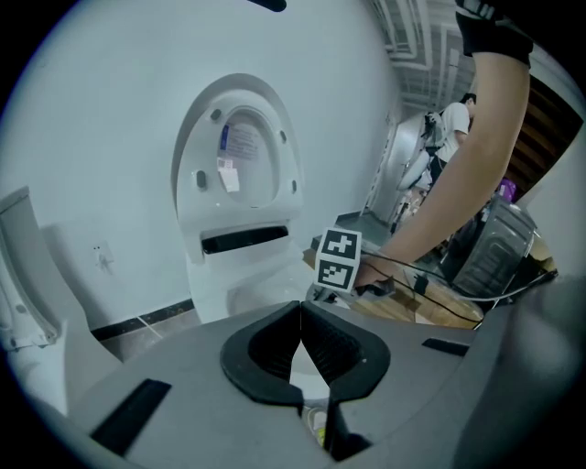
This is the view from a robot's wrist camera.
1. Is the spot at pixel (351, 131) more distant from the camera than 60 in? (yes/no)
no
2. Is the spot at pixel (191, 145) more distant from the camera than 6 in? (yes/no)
yes
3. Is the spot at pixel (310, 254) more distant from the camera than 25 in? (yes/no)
yes
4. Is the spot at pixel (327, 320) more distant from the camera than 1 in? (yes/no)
yes
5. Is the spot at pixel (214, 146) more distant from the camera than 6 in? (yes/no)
yes
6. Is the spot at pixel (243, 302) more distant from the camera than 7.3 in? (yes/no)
yes
